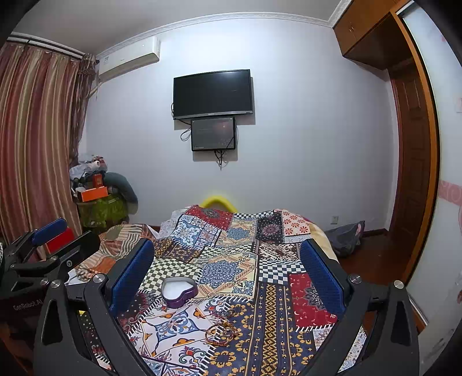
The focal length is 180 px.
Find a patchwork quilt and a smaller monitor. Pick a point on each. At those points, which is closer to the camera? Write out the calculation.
Patchwork quilt: at (244, 264), depth ≈ 51.7 cm
Smaller monitor: at (210, 133), depth ≈ 150.2 cm
Comparison: 51.7 < 150.2
Closer: patchwork quilt
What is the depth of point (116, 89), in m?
1.57
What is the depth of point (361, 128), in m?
1.35
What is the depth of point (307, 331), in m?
0.24
